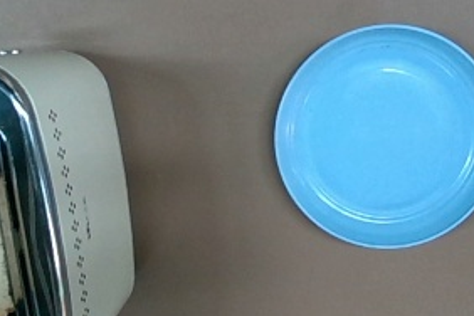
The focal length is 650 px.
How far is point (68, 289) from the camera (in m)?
0.443
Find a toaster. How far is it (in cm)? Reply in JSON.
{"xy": [22, 113], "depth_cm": 41.5}
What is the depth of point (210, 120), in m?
0.596
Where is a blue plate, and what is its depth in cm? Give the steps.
Pixel: (389, 125)
Opposite edges: (389, 26), (389, 247)
Apparent size = 247 - 26 = 221 px
Actual size: about 19.9 cm
Distance from the camera = focal length * actual size / apparent size = 650 * 19.9 / 221 = 58.5 cm
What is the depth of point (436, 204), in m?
0.589
